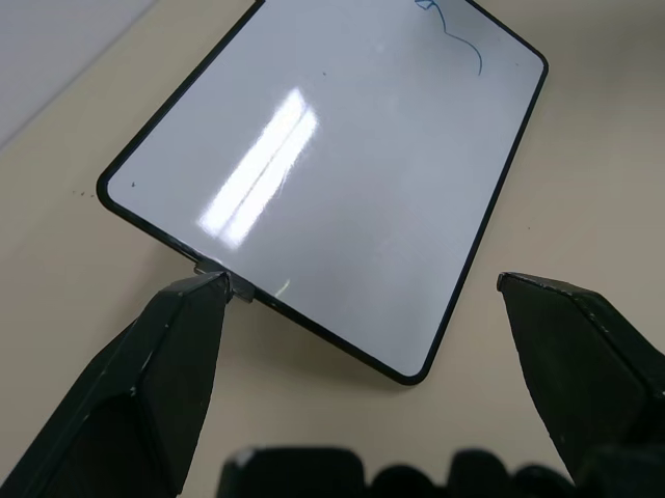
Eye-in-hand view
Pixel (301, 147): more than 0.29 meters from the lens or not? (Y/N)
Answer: N
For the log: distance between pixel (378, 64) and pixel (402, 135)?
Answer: 0.050 meters
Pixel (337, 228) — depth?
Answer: 0.222 meters
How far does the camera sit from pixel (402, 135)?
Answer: 0.253 meters
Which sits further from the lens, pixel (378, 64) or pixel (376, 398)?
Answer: pixel (378, 64)
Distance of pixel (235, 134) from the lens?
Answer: 0.212 meters
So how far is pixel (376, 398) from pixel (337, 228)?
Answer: 0.094 meters
